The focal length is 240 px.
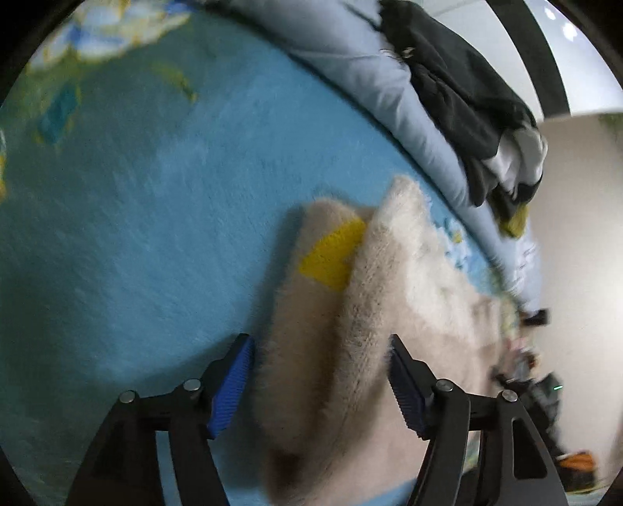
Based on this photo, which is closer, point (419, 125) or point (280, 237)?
point (280, 237)

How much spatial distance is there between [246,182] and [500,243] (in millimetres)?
536

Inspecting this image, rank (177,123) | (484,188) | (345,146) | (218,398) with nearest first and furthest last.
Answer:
1. (218,398)
2. (177,123)
3. (345,146)
4. (484,188)

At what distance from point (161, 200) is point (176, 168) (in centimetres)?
2.1

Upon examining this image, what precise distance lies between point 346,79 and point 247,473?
32.2cm

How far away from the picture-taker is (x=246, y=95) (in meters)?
0.133

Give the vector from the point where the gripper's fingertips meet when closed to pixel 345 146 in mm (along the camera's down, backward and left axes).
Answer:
(-146, -56, -26)

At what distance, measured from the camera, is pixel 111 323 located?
8.4 cm

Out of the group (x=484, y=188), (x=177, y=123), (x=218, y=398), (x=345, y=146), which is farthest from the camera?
(x=484, y=188)

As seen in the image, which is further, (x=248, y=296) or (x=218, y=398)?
(x=248, y=296)

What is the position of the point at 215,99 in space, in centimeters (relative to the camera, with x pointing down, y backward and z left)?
(-11.7, -11.9, 6.7)

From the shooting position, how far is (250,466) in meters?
0.112

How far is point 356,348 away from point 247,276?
0.231 ft

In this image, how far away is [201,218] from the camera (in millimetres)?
117

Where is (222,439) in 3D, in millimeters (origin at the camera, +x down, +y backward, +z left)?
(97, -107, 54)

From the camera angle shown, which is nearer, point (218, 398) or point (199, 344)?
point (218, 398)

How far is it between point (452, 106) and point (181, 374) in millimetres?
365

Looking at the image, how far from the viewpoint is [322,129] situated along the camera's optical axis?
173 millimetres

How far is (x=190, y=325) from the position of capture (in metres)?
0.110

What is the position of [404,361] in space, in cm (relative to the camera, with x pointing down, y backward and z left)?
(3.8, -9.6, -3.9)

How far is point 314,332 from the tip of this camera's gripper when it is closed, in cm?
0.8

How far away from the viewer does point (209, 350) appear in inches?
4.48

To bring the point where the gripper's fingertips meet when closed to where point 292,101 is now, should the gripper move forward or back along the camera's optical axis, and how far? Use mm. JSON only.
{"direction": "forward", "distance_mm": 25}

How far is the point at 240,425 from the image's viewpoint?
4.51 inches

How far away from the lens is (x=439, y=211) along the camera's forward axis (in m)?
0.288

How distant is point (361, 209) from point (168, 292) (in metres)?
0.153

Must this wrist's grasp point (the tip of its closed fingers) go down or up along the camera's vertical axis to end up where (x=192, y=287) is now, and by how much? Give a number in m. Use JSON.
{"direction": "up", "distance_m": 0.028}
